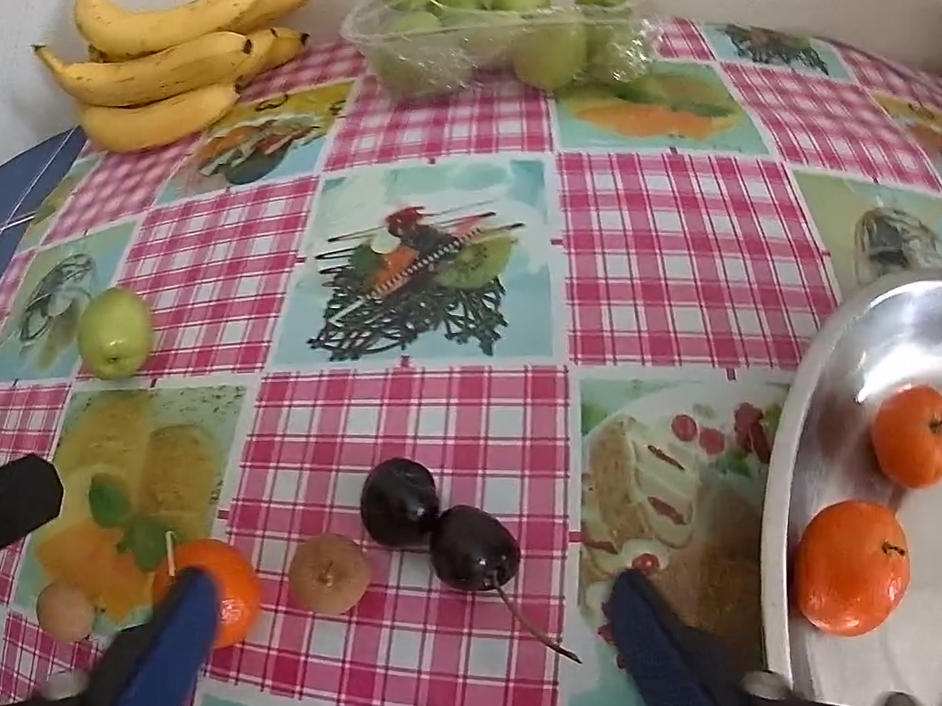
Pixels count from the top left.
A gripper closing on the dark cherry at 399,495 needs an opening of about 2.4 cm.
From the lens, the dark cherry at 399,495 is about 16.2 cm away.
